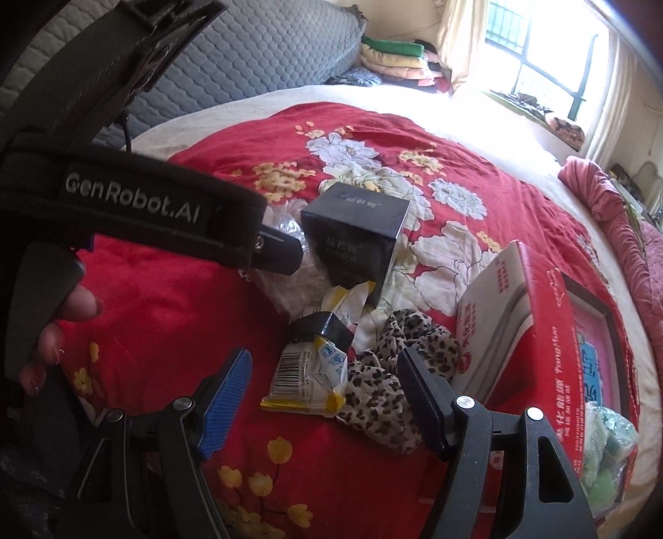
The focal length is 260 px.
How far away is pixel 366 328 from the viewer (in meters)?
0.202

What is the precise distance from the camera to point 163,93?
0.419 m

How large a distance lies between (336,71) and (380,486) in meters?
1.632

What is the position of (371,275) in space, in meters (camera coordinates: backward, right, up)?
(-0.196, 0.034, 0.007)

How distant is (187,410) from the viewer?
0.228 feet

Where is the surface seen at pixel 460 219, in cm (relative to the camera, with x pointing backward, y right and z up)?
(-30.7, 18.2, 8.7)

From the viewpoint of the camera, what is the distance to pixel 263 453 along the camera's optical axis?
0.427 feet

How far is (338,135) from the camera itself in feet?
1.493

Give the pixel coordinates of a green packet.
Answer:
[601,448]

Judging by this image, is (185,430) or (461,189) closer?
(185,430)

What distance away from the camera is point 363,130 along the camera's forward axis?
481mm

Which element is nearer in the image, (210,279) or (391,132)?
(210,279)

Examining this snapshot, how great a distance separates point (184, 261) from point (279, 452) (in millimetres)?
186

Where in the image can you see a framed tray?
(597, 344)

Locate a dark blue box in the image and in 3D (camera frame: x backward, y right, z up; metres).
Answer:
(356, 241), at (-0.183, 0.022, 0.031)

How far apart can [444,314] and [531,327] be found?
10.1 cm

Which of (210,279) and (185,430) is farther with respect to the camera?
(210,279)

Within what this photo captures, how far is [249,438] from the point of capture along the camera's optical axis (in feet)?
0.442

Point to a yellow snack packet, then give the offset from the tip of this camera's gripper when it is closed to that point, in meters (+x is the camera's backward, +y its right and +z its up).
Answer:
(311, 373), offset (-0.017, -0.010, -0.017)

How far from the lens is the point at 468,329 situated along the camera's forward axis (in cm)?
17.0

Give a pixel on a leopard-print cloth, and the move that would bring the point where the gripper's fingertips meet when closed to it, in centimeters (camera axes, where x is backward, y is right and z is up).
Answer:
[390, 386], offset (-1.9, 3.9, -2.8)

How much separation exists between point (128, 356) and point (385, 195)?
0.848 feet
